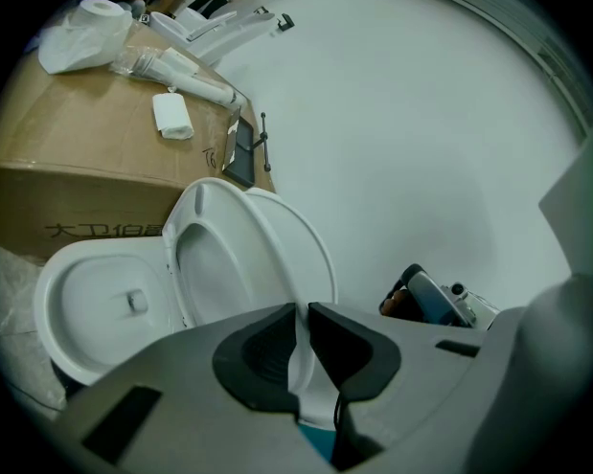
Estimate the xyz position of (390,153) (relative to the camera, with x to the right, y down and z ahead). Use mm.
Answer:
(271, -241, 339)

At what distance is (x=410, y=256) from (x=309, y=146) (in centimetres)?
45.6

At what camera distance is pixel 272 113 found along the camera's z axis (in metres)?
0.492

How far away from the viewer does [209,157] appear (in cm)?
27.9

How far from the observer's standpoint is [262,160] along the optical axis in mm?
470

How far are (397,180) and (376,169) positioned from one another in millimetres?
64

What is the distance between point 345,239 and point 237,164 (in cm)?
36.5

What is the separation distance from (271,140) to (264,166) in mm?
261

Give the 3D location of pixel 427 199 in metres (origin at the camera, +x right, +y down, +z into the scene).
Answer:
(0.355, -0.100, 0.304)

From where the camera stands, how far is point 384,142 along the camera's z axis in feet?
1.122

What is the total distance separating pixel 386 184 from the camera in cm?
35.0

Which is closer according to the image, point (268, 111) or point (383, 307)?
point (383, 307)

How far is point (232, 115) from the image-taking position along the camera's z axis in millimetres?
370

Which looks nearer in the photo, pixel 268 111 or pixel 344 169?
pixel 344 169

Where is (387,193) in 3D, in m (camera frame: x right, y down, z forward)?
(0.251, -0.119, 0.350)

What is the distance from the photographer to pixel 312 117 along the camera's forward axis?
1.404 feet

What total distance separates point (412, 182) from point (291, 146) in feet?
1.332

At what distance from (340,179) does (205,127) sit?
0.399m

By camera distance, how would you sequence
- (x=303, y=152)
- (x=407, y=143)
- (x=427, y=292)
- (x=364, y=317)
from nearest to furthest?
(x=364, y=317) → (x=427, y=292) → (x=407, y=143) → (x=303, y=152)

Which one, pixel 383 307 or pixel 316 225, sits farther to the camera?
pixel 316 225

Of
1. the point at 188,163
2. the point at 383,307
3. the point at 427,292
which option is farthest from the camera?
the point at 188,163

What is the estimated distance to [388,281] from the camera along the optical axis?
0.354 metres

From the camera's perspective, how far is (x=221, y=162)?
0.311 meters
